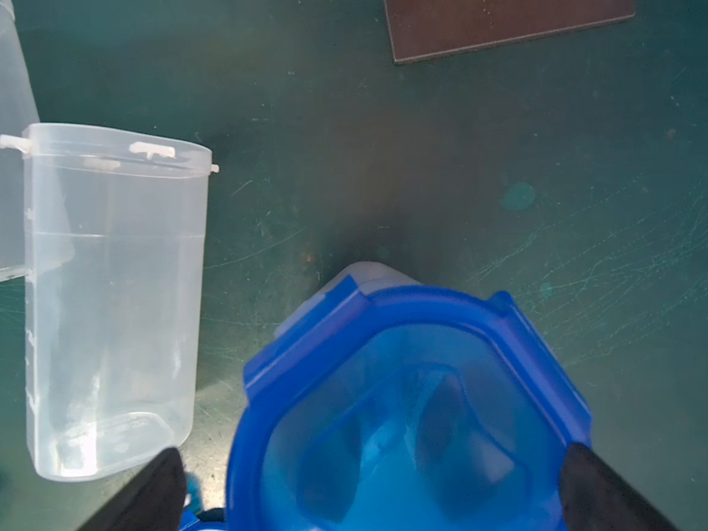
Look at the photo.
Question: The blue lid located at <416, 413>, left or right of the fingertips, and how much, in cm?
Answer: 1.3 cm right.

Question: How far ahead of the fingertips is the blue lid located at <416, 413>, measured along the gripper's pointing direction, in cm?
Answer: Around 1.5 cm.

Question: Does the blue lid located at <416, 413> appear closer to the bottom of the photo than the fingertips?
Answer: No.

